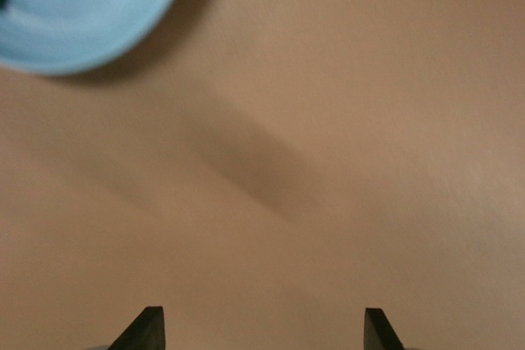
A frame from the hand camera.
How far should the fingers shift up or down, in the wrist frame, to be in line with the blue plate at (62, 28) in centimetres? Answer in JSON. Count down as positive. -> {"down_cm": -16.2}
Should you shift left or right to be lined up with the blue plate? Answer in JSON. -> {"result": "left"}
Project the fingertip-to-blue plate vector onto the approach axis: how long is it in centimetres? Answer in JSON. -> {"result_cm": 5.9}
